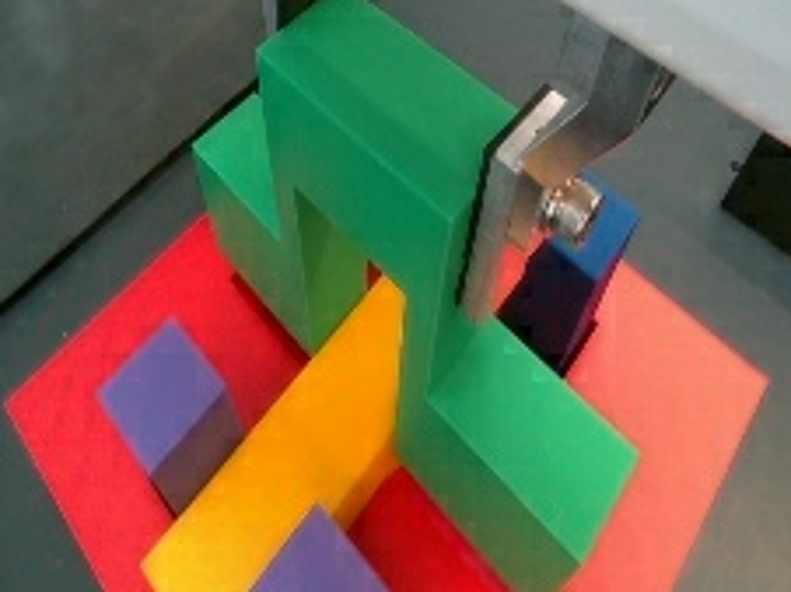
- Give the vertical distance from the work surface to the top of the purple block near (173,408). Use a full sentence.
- The top of the purple block near (173,408) is 10.9 cm above the work surface.
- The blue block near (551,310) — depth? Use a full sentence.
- Seen from the camera, the blue block near (551,310) lies at a depth of 20.6 cm.
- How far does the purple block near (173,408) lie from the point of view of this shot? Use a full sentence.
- The purple block near (173,408) sits 16.9 cm from the camera.
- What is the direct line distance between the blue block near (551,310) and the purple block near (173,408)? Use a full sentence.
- Going straight from the blue block near (551,310) to the purple block near (173,408) covers 13.7 cm.
